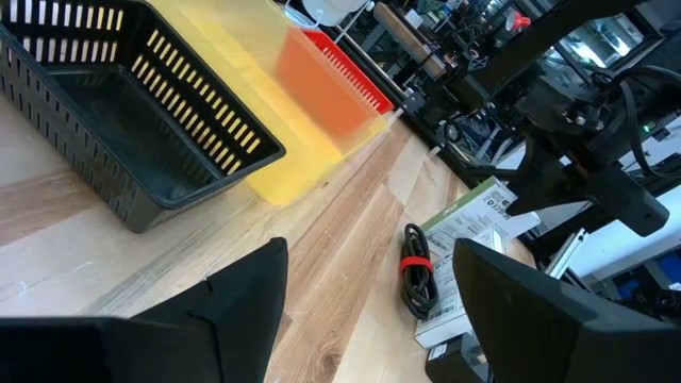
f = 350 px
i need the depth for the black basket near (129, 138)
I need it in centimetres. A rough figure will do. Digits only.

24

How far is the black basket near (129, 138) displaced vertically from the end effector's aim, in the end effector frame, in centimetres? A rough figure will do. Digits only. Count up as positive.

1

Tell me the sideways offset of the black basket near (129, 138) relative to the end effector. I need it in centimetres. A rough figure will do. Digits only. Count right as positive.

-16

